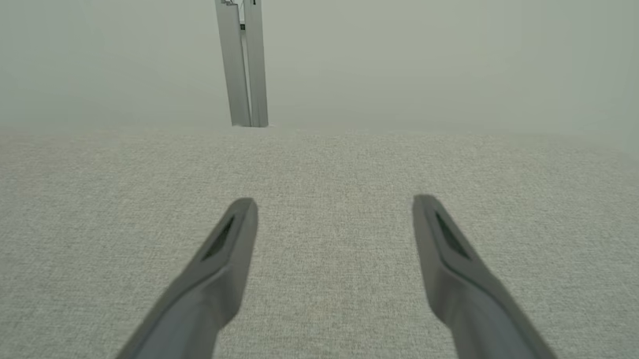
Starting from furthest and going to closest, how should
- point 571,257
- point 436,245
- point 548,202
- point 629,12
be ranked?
point 629,12 > point 548,202 > point 571,257 > point 436,245

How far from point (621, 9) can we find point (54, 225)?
866 mm

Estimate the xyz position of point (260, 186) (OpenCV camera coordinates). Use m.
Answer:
(-0.051, 0.007, 0.340)

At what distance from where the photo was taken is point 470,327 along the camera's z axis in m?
0.07

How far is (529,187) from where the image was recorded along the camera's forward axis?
0.36 m

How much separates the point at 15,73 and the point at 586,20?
3.511 feet

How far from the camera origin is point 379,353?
0.695 feet

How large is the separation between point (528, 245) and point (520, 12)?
1.759ft

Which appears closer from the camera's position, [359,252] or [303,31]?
[359,252]

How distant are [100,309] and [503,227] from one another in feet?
0.94

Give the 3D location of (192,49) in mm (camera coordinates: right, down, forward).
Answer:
(-235, -242, 715)

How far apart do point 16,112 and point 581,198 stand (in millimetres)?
988

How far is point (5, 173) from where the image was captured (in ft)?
1.17

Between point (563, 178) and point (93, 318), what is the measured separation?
0.41 metres

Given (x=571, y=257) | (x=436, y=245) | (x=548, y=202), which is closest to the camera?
(x=436, y=245)

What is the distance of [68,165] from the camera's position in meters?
0.37

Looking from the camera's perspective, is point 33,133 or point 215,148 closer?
point 215,148

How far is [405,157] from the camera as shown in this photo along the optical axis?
0.40 meters

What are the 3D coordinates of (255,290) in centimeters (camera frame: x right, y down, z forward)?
(-4.0, 6.9, 24.3)

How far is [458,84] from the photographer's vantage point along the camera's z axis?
728 mm

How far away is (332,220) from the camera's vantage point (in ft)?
0.99

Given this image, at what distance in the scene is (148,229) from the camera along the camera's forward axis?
0.943ft

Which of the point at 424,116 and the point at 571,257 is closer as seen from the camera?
the point at 571,257
